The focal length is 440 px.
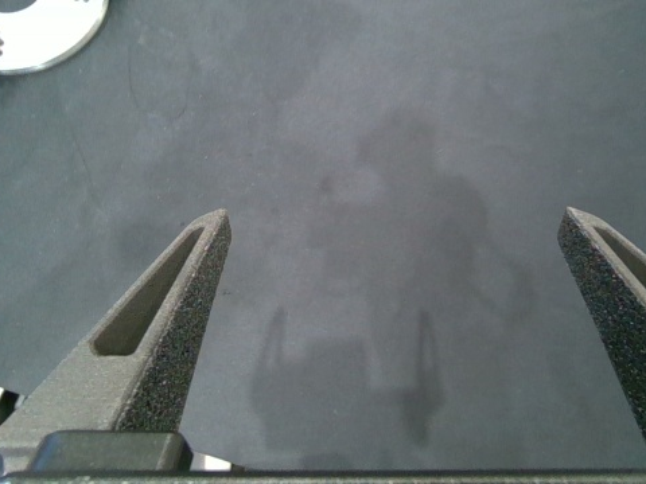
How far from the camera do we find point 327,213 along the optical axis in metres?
0.322

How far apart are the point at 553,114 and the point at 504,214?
9.6cm

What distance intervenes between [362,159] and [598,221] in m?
0.232

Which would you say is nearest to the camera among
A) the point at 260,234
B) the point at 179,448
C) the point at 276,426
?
the point at 179,448

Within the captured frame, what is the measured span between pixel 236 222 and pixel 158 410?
0.246 metres

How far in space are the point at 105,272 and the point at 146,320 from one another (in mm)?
253

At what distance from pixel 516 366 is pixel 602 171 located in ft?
0.552

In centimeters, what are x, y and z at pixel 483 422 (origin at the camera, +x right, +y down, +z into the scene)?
(11.1, 12.5, 29.2)

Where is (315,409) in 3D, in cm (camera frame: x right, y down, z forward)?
(-0.5, 11.3, 29.6)

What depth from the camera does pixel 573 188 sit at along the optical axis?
0.324 m

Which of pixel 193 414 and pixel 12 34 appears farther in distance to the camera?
pixel 12 34

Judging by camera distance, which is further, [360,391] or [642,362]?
[360,391]

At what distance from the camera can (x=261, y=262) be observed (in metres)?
0.316

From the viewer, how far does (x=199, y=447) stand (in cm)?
29.3

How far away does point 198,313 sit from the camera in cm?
10.3

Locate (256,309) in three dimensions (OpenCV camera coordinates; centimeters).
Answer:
(-4.6, 4.7, 30.9)

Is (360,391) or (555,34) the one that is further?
(555,34)

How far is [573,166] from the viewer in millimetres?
328

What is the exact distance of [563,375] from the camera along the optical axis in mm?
297

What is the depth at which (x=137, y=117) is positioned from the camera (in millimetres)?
338

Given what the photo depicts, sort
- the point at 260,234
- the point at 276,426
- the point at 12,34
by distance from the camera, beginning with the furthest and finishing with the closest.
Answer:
the point at 12,34 → the point at 260,234 → the point at 276,426

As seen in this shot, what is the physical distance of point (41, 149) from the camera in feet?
1.097

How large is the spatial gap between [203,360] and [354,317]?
107 mm
